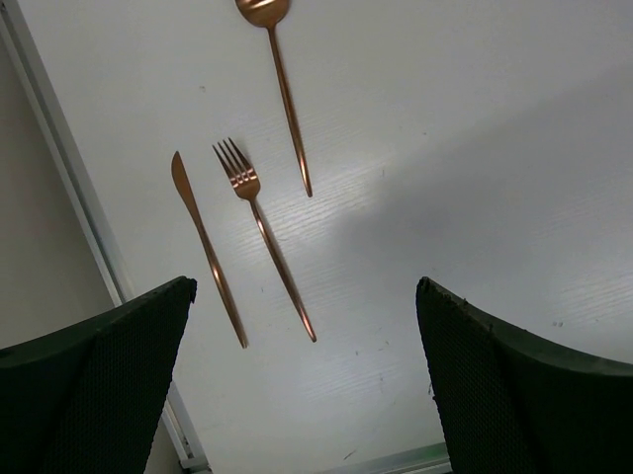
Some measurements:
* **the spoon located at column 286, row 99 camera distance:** 36.5cm
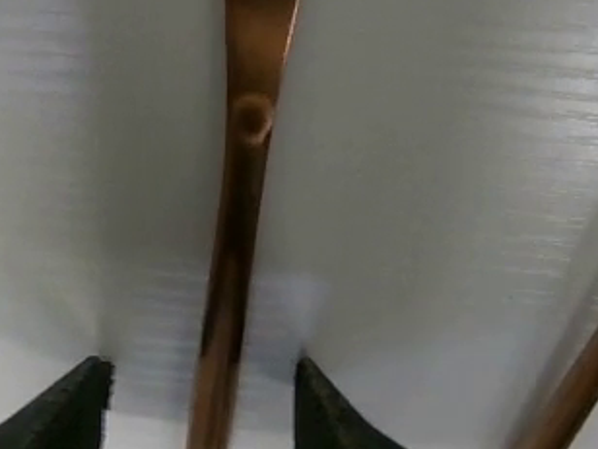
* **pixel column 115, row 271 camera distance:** 13.1cm
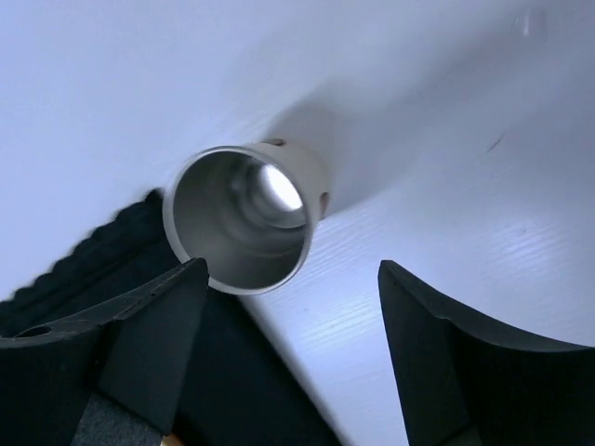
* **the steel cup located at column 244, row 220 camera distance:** 25.7cm
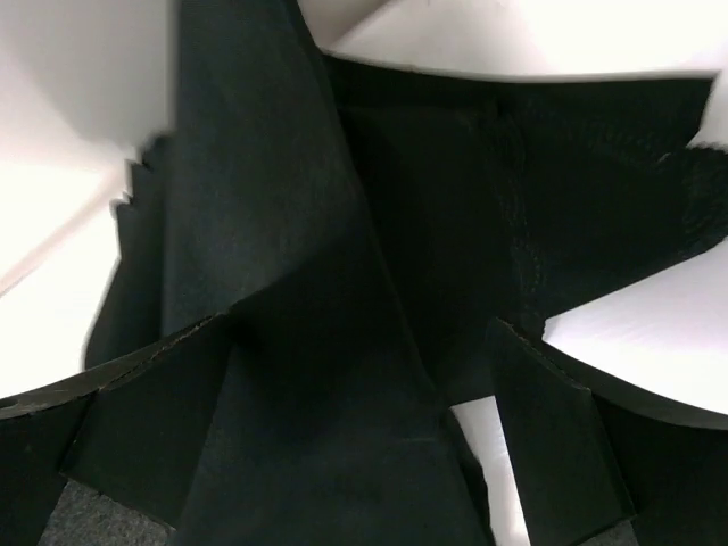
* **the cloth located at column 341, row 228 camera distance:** 15.4cm
